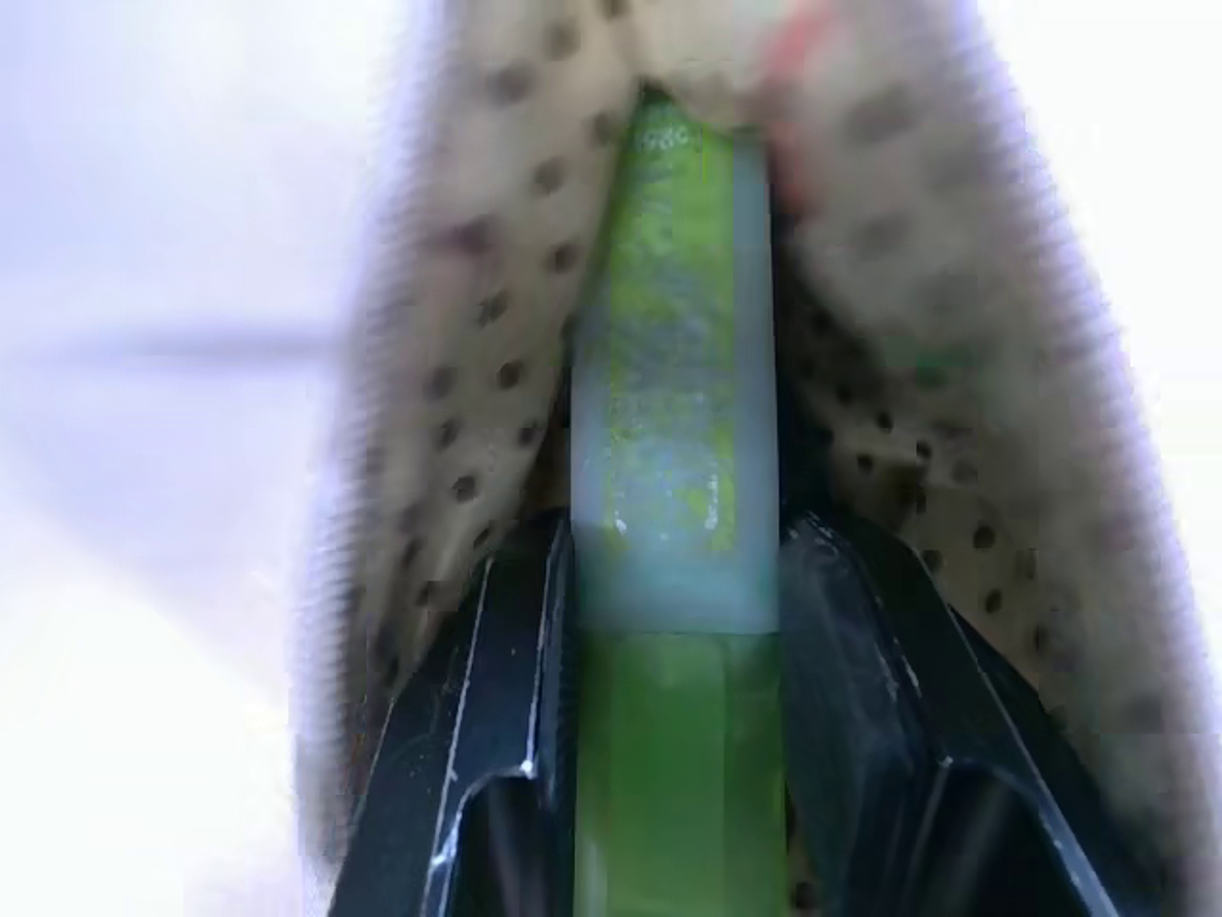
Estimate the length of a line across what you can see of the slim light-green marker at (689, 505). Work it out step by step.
Physical size ≈ 2.3 cm
Edges: (571, 507), (777, 505)
Apparent size = √((777 − 571)² + (507 − 505)²) = 206 px
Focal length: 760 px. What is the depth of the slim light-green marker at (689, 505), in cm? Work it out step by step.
Depth = focal length × physical size ÷ apparent size = 760 × 2.3 ÷ 206 = 8.5 cm
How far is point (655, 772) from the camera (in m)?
0.084
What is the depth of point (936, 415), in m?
0.081
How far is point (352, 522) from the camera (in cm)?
6.6
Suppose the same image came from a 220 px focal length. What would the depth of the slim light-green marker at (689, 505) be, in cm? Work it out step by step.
Depth = focal length × physical size ÷ apparent size = 220 × 2.3 ÷ 206 = 2.5 cm
